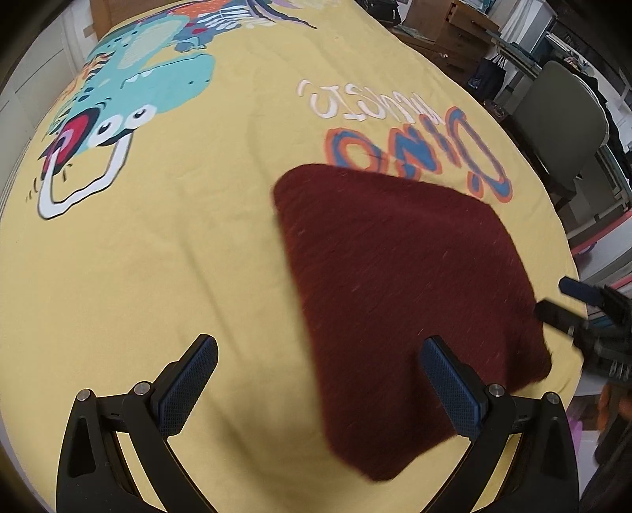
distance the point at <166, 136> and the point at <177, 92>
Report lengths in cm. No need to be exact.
14cm.

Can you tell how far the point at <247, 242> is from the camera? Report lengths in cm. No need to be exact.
23cm.

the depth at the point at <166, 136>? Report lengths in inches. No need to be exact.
10in.

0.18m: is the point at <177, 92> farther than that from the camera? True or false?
True.

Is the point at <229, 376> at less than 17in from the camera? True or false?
True.

